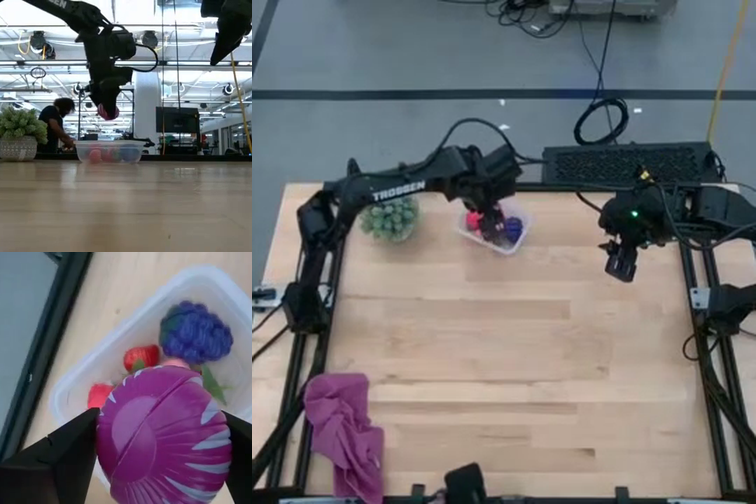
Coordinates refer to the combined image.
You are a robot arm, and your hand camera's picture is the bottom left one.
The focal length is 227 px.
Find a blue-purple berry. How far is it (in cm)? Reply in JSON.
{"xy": [196, 331], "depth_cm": 16.6}
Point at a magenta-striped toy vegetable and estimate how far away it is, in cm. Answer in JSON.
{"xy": [162, 435], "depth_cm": 7.5}
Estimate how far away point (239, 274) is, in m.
0.197
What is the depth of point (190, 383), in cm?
8.3
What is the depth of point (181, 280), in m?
0.161
